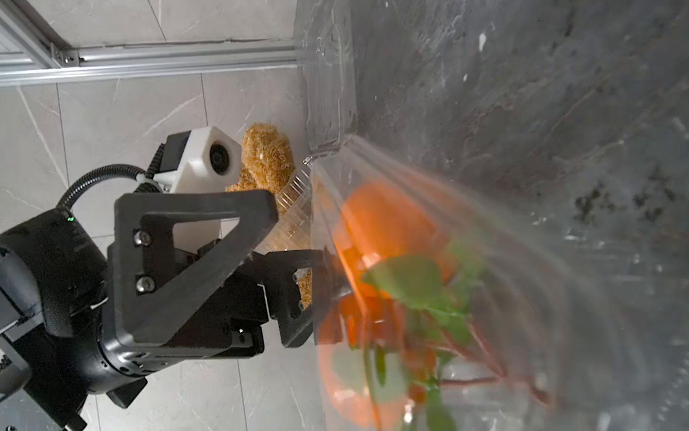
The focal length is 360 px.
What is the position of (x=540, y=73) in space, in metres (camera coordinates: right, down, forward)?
(0.067, -0.044, 0.135)

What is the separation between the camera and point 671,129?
96 mm

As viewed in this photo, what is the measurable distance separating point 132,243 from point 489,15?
0.565ft

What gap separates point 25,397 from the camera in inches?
7.37

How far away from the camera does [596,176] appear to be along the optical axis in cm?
11.6

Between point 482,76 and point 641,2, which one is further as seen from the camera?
point 482,76

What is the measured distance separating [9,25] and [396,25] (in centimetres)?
57.2

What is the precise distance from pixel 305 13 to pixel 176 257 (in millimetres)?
455

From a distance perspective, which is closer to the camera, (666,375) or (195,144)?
(666,375)

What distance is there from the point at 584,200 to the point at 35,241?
0.269 m

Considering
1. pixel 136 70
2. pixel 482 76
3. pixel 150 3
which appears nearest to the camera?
pixel 482 76

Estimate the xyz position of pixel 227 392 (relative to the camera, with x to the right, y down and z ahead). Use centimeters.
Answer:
(-21.4, 30.1, 60.6)

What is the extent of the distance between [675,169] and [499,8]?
88mm

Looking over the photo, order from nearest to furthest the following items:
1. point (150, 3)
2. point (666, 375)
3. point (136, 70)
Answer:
point (666, 375) → point (150, 3) → point (136, 70)

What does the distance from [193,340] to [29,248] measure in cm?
11.6

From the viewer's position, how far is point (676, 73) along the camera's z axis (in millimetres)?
95

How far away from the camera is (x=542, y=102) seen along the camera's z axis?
0.440 feet

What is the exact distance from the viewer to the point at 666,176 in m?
0.097

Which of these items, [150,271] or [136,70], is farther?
[136,70]

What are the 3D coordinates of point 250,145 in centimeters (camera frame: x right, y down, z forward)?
(-13.0, -8.5, 49.1)

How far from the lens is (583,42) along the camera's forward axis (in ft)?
0.388

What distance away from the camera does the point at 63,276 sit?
20.2 centimetres

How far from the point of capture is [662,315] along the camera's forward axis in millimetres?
99
